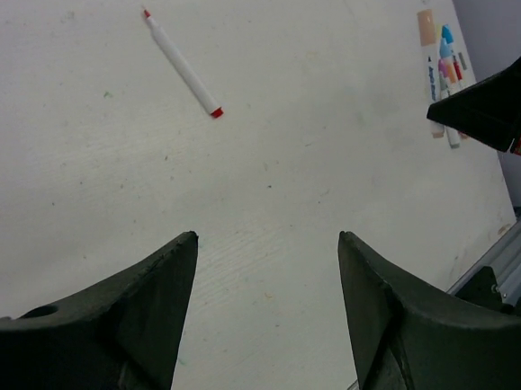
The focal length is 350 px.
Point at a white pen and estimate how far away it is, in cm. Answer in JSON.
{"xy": [165, 43], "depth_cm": 31.7}
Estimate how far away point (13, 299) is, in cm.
24.3
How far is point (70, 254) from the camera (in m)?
0.264
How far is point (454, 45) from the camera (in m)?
0.581
